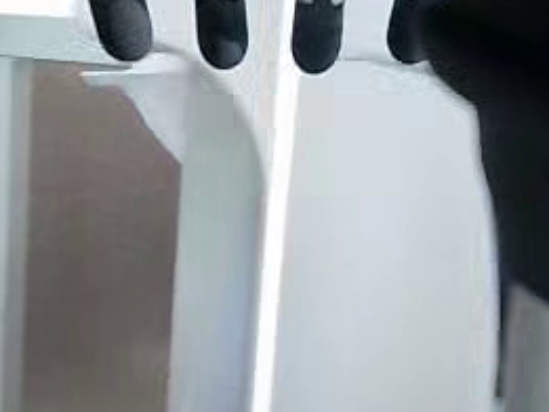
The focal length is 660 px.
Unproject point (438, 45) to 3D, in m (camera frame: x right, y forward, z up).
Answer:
(0.014, 0.058, 0.014)

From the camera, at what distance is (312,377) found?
0.30m

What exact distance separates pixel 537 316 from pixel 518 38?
23 mm

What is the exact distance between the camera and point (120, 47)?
176 mm

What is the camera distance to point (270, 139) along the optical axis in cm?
29.7

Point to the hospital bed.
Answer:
[228,358]

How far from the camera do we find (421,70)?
265 mm

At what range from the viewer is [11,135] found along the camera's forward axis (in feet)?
1.86

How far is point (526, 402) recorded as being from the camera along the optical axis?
6.0 centimetres

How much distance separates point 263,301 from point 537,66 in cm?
26.7

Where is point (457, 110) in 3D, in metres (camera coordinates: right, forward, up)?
(0.070, 0.261, 0.037)

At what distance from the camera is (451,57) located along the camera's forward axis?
0.06 m

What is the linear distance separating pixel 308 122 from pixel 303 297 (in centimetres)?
7.8

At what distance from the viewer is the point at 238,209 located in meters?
0.32

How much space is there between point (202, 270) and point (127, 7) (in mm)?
192
